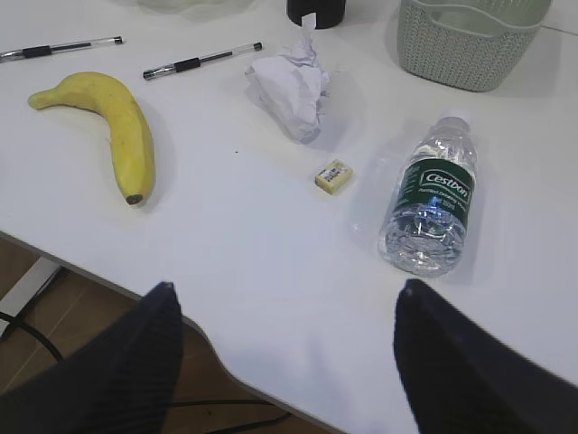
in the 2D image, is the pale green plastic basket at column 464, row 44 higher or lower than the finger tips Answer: higher
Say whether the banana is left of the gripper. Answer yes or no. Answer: yes
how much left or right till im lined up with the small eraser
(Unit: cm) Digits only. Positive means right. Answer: 5.1
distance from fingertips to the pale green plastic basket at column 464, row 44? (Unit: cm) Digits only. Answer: 44.1
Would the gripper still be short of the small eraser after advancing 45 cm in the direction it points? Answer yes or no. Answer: no
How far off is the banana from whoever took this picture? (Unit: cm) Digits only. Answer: 44.6
